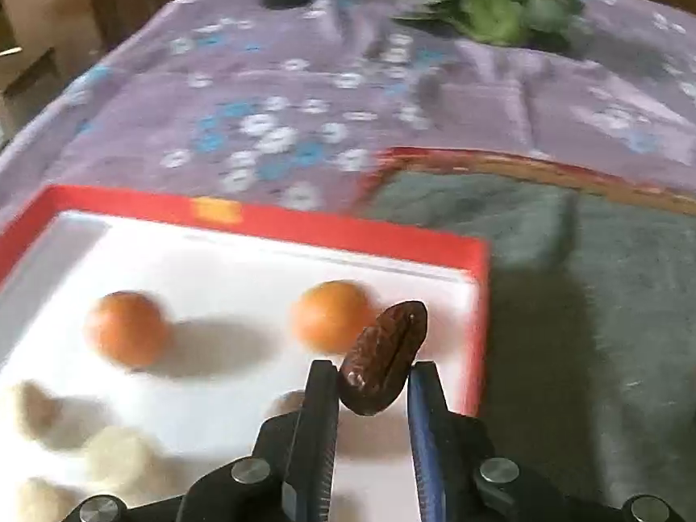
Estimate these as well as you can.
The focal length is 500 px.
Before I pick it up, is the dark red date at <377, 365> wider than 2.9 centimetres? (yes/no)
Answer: no
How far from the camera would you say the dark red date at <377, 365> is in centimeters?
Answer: approx. 11.7 centimetres
